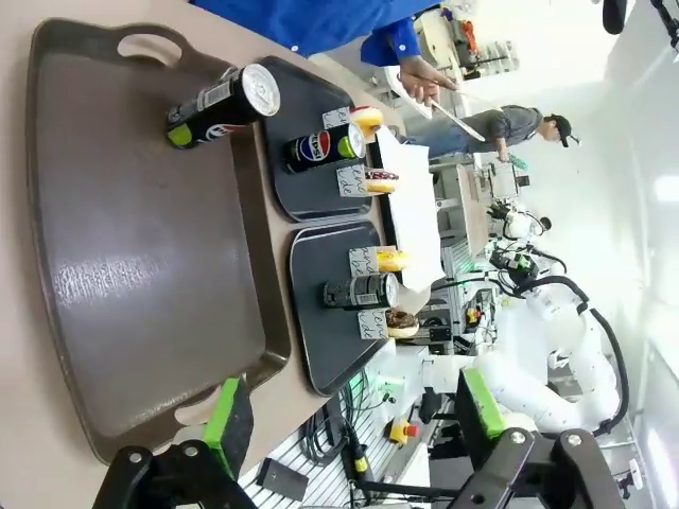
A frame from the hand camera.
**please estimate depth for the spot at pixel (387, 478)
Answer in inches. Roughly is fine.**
47 inches

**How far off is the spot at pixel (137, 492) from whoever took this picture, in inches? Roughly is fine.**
3 inches

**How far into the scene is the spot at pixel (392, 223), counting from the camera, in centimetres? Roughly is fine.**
85 centimetres

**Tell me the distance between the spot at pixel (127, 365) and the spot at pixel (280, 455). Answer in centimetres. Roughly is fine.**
49 centimetres

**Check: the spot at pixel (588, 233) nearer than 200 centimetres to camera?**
no

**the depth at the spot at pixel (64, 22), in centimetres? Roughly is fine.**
23 centimetres

